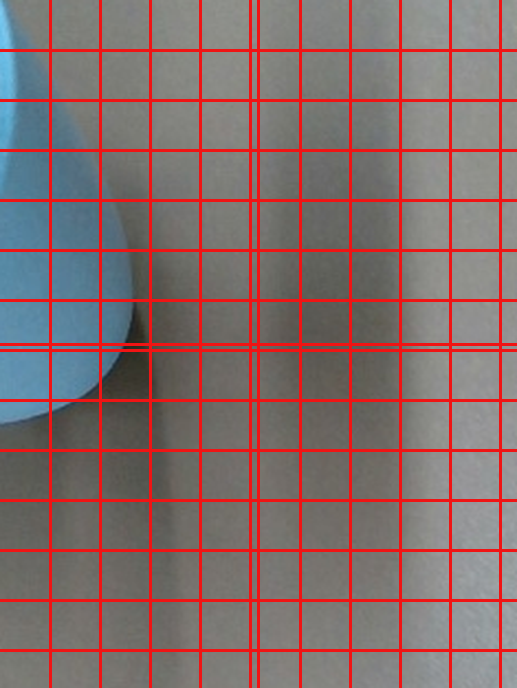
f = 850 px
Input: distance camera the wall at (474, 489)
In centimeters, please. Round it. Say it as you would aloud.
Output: Eighteen centimetres
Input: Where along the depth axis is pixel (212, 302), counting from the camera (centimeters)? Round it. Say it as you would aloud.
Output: Twenty-one centimetres
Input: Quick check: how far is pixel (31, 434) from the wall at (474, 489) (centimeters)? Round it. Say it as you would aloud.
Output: Eleven centimetres
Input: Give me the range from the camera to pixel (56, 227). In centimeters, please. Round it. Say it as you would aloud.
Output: Thirteen centimetres
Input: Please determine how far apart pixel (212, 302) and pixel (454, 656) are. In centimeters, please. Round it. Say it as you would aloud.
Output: Ten centimetres
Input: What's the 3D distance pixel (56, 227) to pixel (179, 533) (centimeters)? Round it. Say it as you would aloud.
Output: Nine centimetres
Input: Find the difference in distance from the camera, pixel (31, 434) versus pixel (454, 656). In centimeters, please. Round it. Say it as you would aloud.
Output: Four centimetres
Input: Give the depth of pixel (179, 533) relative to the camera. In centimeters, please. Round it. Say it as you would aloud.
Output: Twenty centimetres
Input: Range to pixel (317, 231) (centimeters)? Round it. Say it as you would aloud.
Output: Twenty centimetres
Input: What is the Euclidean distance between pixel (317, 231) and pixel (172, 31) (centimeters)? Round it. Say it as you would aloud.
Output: Seven centimetres
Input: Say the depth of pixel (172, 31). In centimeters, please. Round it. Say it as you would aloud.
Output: Twenty-three centimetres
